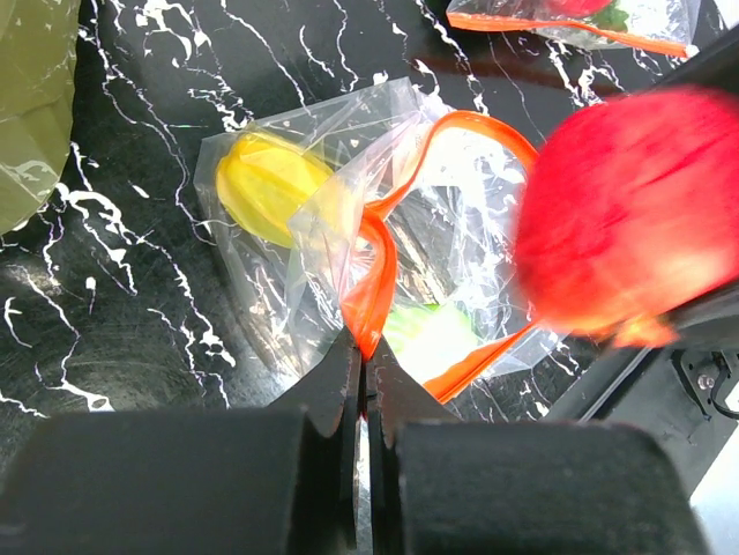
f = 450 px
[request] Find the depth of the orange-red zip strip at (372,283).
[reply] 0.127 m
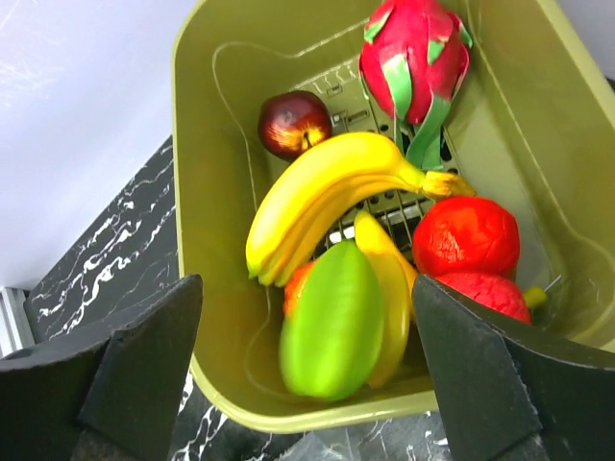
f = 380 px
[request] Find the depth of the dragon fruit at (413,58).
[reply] 0.310 m
